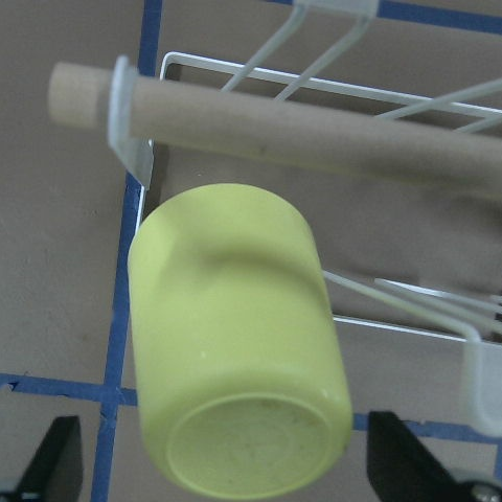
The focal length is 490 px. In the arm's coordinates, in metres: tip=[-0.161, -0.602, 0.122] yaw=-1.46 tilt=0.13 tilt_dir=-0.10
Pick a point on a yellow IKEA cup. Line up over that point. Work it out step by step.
Yellow IKEA cup: pixel (247, 415)
Where the gripper would land: (220, 426)
Error right in the image ≈ 0.003 m
Error up in the image ≈ 0.016 m
Image right, in the arm's axes = (cos(yaw), sin(yaw)) = (cos(-1.46), sin(-1.46)) = (0.111, -0.994)
Image up, in the arm's axes = (-sin(yaw), cos(yaw)) = (0.994, 0.111)
Move = error right * image right + error up * image up = 0.003 * (0.111, -0.994) + 0.016 * (0.994, 0.111) = (0.016, -0.001) m
Target = tip + move = (-0.161, -0.602) + (0.016, -0.001) = (-0.145, -0.603) m
Length of the move = sqrt(0.016^2 + (-0.001)^2) = 0.016 m
Lined up already (within 0.02 m)? 0.016 < 0.02, so yes
